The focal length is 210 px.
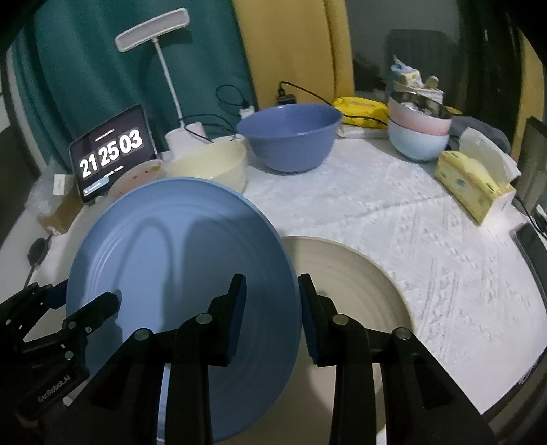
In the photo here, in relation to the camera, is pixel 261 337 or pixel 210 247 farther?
pixel 210 247

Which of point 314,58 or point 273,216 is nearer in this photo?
point 273,216

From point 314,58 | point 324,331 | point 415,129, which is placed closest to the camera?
point 324,331

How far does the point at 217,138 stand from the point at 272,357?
1.627 ft

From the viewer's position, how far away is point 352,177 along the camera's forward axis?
29.3 centimetres

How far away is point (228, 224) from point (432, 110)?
379 mm

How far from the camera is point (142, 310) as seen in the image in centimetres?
13.3

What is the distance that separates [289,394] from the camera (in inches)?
4.65

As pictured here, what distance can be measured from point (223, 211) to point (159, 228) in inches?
2.24

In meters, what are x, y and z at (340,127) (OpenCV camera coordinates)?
(0.145, -0.199, 0.390)

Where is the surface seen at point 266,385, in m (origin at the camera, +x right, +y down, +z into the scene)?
(-0.003, 0.091, 0.092)

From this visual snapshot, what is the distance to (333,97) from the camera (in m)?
0.410

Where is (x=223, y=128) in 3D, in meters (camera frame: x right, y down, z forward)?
(-0.118, -0.233, 0.471)

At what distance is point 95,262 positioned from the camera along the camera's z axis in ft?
0.451

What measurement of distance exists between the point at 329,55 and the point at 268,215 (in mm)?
370

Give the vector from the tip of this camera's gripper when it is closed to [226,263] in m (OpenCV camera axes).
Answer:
(-0.032, -0.009, 0.013)

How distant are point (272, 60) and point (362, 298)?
447 millimetres

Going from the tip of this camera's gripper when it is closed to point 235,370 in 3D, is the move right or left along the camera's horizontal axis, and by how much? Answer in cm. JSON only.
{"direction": "left", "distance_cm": 2.4}

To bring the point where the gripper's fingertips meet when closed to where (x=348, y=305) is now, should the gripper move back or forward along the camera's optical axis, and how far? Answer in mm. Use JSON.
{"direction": "forward", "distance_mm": 28}

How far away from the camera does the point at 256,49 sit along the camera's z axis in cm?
32.2

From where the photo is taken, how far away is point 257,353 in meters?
0.109

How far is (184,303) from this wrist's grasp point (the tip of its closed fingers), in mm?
66

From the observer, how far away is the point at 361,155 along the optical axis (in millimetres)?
334

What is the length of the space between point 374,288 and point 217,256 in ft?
0.406

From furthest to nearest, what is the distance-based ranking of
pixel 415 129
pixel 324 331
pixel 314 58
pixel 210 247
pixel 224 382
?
pixel 314 58, pixel 415 129, pixel 210 247, pixel 224 382, pixel 324 331

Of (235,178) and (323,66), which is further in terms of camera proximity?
(323,66)

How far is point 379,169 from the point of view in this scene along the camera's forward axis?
11.60 inches
